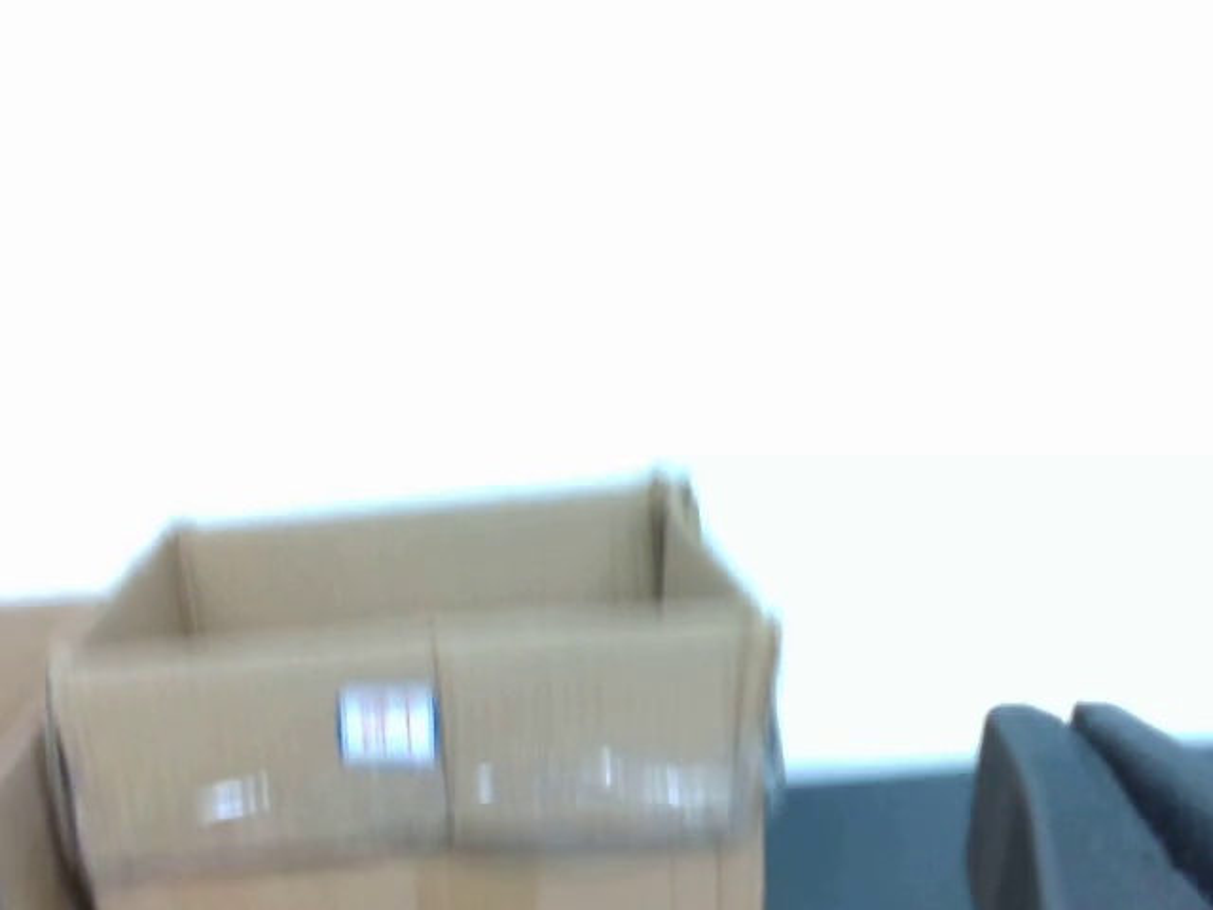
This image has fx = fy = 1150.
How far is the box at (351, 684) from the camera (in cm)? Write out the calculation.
Real span ~ 28.0 cm
Endpoints: (51, 706), (775, 653)
Apparent span = sqrt((775 - 51)**2 + (706 - 653)**2) = 726 px
Depth = focal length * real span / apparent span = 1150 * 28.0 / 726 = 44.4 cm
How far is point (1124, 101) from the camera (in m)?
0.610
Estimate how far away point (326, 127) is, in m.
0.574
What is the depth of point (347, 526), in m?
0.614
